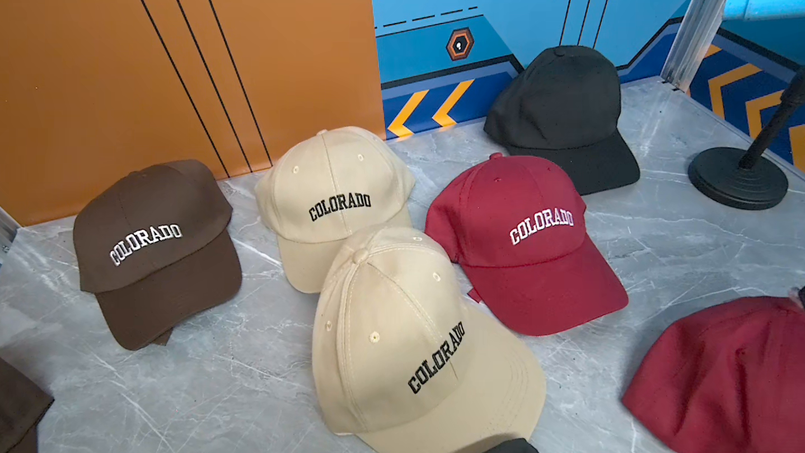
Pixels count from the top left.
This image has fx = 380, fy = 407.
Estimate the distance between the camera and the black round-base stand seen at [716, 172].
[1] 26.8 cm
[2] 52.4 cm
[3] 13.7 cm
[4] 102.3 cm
2
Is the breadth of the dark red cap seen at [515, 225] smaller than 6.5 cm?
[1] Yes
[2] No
2
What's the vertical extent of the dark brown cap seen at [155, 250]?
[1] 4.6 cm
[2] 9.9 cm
2
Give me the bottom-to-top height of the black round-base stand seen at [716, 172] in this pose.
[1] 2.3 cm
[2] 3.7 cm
1
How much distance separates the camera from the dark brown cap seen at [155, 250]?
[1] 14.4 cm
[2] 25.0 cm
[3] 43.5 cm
3
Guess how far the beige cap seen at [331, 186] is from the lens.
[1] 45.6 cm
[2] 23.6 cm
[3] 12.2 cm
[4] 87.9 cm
1
